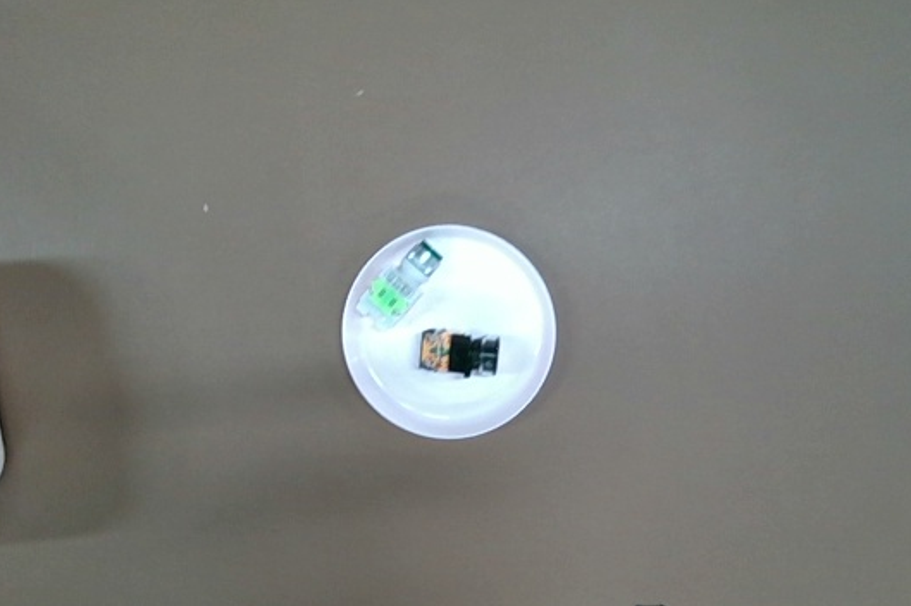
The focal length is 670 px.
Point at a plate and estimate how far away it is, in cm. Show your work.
Location: (486, 290)
Edge pixels: (343, 332), (555, 332)
Span in pixels = 555 - 343 = 212 px
Actual span: about 18.4 cm
Depth = focal length * actual span / span in pixels = 670 * 18.4 / 212 = 58.2 cm
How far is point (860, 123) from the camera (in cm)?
56.3
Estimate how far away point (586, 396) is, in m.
0.600
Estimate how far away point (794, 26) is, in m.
0.553
